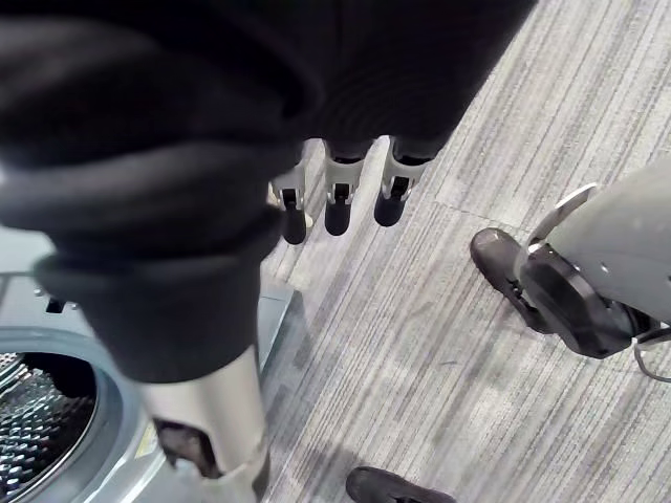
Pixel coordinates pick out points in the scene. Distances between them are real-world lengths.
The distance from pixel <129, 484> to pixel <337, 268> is 51.6 cm.
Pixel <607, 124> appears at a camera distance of 49.2 cm.
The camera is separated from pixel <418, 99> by 6.7 cm.
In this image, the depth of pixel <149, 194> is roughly 4.6 cm.
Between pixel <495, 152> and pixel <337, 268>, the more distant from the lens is pixel <337, 268>.
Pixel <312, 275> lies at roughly 69.4 cm from the camera.
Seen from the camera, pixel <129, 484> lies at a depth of 50.8 cm.
